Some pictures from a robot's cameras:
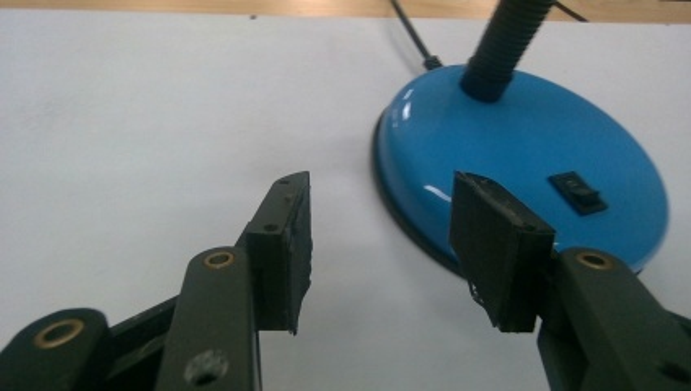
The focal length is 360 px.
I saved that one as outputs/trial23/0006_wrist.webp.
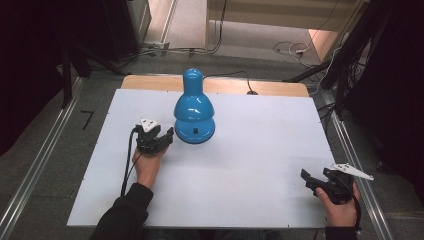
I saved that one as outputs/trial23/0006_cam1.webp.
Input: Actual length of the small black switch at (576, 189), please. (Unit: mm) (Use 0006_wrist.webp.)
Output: 20
